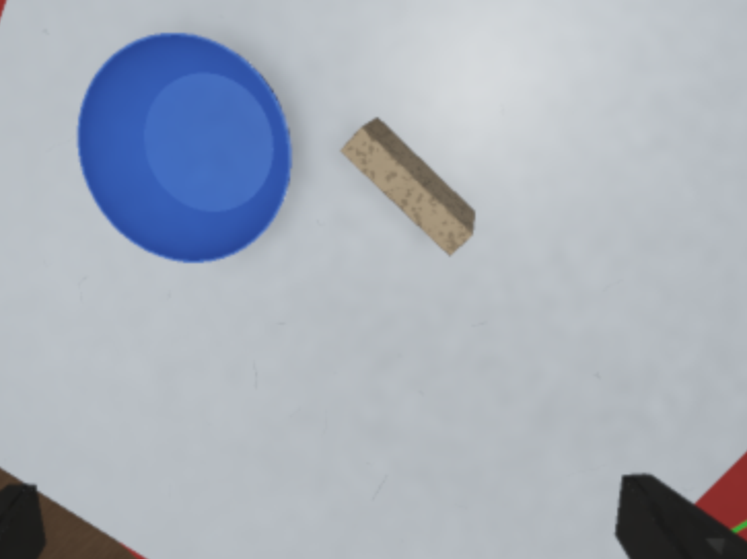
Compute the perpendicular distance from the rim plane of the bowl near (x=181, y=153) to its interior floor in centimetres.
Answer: 3.2 cm
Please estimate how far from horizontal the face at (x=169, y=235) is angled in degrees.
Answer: 64°
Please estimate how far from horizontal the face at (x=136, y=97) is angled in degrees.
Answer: 56°
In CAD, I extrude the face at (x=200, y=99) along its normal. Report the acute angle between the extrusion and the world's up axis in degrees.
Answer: 0°
